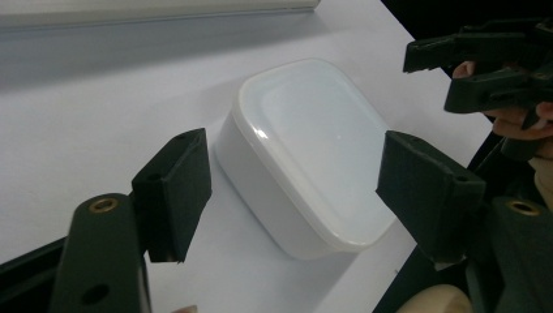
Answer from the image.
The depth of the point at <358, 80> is 361mm.
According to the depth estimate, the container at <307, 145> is 167mm from the camera.
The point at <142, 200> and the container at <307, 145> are 109mm apart.
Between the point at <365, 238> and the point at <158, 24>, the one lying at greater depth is the point at <158, 24>.
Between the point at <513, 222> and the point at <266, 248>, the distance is 153mm.
